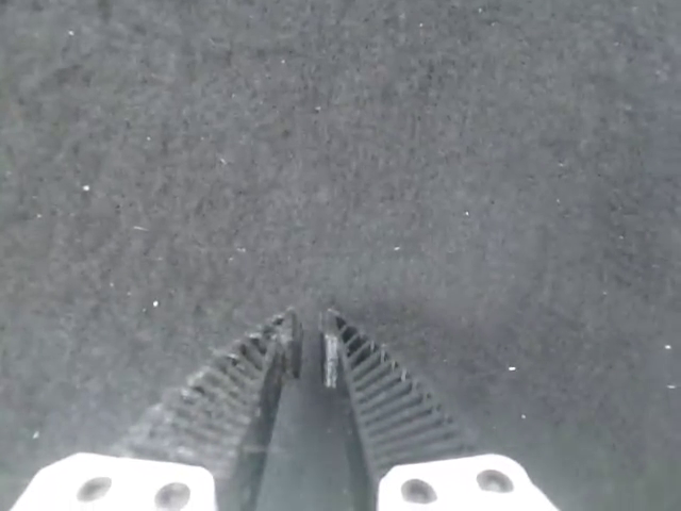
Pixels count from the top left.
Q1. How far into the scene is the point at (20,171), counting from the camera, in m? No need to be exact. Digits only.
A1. 0.13

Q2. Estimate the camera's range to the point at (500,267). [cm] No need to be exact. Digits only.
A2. 14

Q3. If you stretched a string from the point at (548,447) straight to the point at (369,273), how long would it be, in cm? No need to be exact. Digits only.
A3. 7

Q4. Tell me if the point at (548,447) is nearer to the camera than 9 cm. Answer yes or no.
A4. no

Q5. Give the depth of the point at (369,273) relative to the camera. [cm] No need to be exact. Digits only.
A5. 14

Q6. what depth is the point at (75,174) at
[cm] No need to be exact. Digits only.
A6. 14

